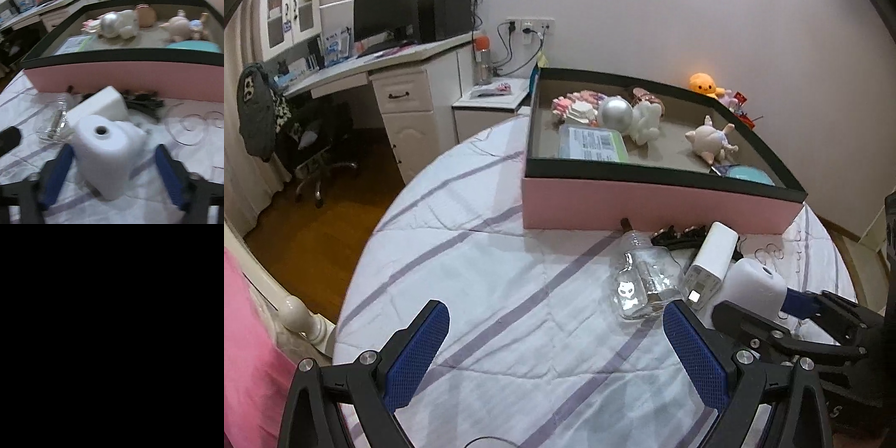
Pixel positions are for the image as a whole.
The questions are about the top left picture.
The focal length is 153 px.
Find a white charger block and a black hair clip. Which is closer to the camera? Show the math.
White charger block: at (101, 104), depth ≈ 12.4 cm
Black hair clip: at (145, 102), depth ≈ 14.8 cm
Comparison: 12.4 < 14.8
Closer: white charger block
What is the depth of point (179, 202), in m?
0.06
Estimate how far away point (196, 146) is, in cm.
11.7
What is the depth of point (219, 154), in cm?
10.6
